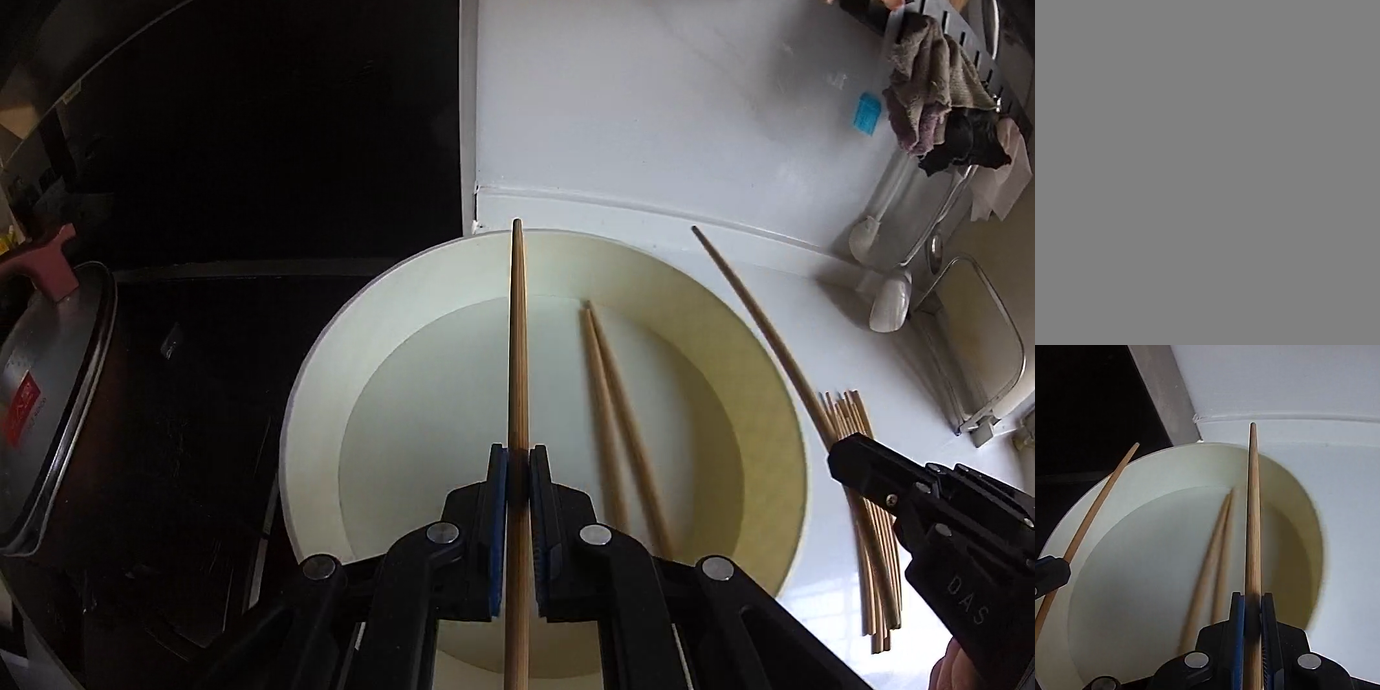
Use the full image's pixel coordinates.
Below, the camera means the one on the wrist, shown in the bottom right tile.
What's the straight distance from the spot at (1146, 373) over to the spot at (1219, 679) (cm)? Around 34.3cm.
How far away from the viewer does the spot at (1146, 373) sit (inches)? Estimated at 12.7in.
